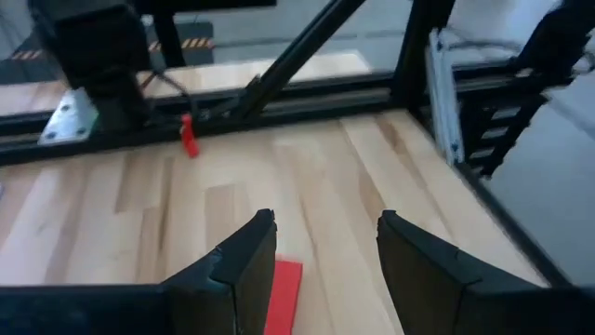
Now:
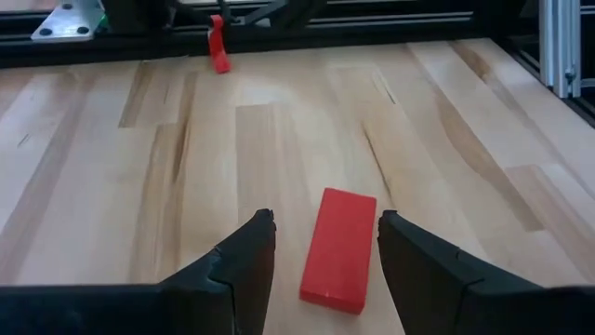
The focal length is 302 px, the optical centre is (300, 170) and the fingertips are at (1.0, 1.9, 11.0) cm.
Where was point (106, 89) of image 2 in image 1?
[101, 180]
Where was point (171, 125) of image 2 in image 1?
[155, 208]
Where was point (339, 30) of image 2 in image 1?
[287, 115]
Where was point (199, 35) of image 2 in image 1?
[173, 128]
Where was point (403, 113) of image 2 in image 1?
[331, 185]
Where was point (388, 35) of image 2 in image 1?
[325, 113]
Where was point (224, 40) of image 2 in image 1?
[194, 132]
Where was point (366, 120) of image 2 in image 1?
[303, 193]
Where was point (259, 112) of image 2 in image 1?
[223, 190]
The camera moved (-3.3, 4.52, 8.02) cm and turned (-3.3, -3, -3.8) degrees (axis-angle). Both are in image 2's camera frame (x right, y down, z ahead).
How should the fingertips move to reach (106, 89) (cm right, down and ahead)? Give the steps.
In image 1: (101, 180)
Lens distortion: small
With the camera's turn undone = (101, 180) rotated by (3.3, 3, 3.8) degrees = (123, 150)
Shift in y = 150 − 89 = 61 px
Pixels from centre = 150 − 170 = -20 px
Depth = (focal length × move down − pixels from centre × move ahead) ÷ shift = (302 × 4.52 − (-20) × 8.02) ÷ 61 = (1365.04 − (-160.4)) ÷ 61 = 1525.44 ÷ 61 = 25.0 cm
Right of the camera ≈ -16.2 cm
Down from the camera ≈ -6.8 cm
From the fingertips = (right, down, depth) − fingertips = (-16.2, -6.8, 25.0) − (1.0, 1.9, 11.0) = (-17.2, -8.7, 14.0) cm
Is that point where the fingertips would close? no
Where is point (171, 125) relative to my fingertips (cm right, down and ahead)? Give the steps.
In image 1: (155, 208)
Lens distortion: small
With the camera's turn undone = (155, 208) rotated by (3.3, 3, 3.8) degrees = (173, 181)
Shift in y = 181 − 125 = 56 px
Pixels from centre = 181 − 170 = 11 px
Depth = (focal length × move down − pixels from centre × move ahead) ÷ shift = (302 × 4.52 − 11 × 8.02) ÷ 56 = (1365.04 − 88.22) ÷ 56 = 1276.82 ÷ 56 = 22.8 cm
Right of the camera = (x − centre x) × depth ÷ focal length = (171 − 300) × 22.8 ÷ 302 = -9.7 cm
Down from the camera = (y − centre y) × depth ÷ focal length = (125 − 170) × 22.8 ÷ 302 = -3.4 cm
From the fingertips = (right, down, depth) − fingertips = (-9.7, -3.4, 22.8) − (1.0, 1.9, 11.0) = (-10.7, -5.3, 11.8) cm
Is that point where the fingertips would close? no
